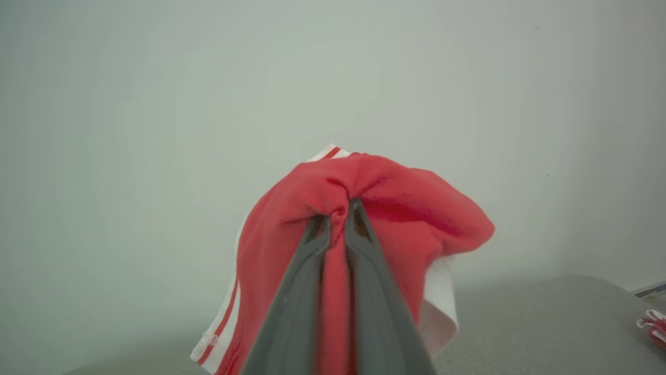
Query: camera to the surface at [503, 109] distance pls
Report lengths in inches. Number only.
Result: 20.9
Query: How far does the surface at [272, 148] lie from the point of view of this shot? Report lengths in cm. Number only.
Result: 44.7
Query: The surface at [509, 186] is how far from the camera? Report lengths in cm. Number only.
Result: 60.0
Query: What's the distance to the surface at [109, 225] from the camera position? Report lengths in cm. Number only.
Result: 42.1
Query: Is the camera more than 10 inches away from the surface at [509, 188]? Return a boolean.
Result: True
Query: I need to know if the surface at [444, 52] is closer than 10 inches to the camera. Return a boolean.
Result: False
